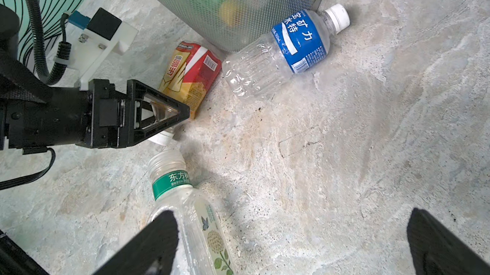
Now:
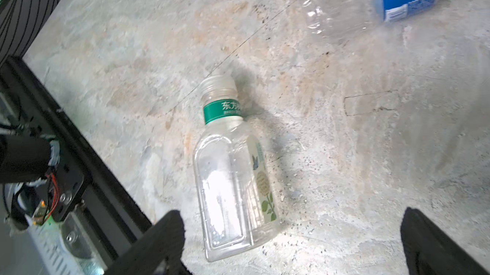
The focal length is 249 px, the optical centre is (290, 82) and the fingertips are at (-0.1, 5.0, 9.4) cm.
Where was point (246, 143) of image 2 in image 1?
[194, 206]
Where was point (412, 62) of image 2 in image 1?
[324, 100]
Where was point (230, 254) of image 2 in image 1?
out of view
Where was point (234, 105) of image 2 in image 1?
[181, 175]
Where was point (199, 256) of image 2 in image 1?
out of view
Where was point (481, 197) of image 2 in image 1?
[396, 195]
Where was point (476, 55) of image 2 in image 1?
[367, 82]
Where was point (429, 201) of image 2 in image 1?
[359, 212]
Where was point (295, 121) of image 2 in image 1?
[241, 175]
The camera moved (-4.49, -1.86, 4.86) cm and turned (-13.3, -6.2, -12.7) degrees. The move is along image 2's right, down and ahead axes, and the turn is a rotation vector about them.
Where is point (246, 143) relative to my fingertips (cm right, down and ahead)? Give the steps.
In image 1: (194, 206)
Lens distortion: small
With the camera's turn undone = (194, 206) rotated by (13.3, 6.2, 12.7) degrees = (213, 119)
Shift in x = 213 − 246 = -33 px
Pixels from centre = 213 − 290 = -77 px
Depth = (focal length × move right − pixels from centre × move ahead) ÷ shift = (249 × (-4.49) − (-77) × 4.86) ÷ (-33) = (-1118.01 − (-374.22)) ÷ (-33) = -743.79 ÷ (-33) = 22.5 cm
Right of the camera ≈ -4.0 cm
Down from the camera ≈ 5.2 cm
From the fingertips = (right, down, depth) − fingertips = (-4.0, 5.2, 22.5) − (-0.1, 5.0, 9.4) = (-3.9, 0.2, 13.1) cm
Would the fingertips close on that exact spot? no
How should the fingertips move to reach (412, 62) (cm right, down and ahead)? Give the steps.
In image 1: (324, 100)
Lens distortion: small
With the camera's turn undone = (324, 100) rotated by (13.3, 6.2, 12.7) degrees = (354, 52)
Shift in x = 354 − 412 = -58 px
Pixels from centre = 354 − 290 = 64 px
Depth = (focal length × move right − pixels from centre × move ahead) ÷ shift = (249 × (-4.49) − 64 × 4.86) ÷ (-58) = (-1118.01 − 311.04) ÷ (-58) = -1429.05 ÷ (-58) = 24.6 cm
Right of the camera ≈ 12.0 cm
Down from the camera ≈ -1.8 cm
From the fingertips = (right, down, depth) − fingertips = (12.0, -1.8, 24.6) − (-0.1, 5.0, 9.4) = (12.1, -6.8, 15.2) cm
Would the fingertips close on that exact spot? no
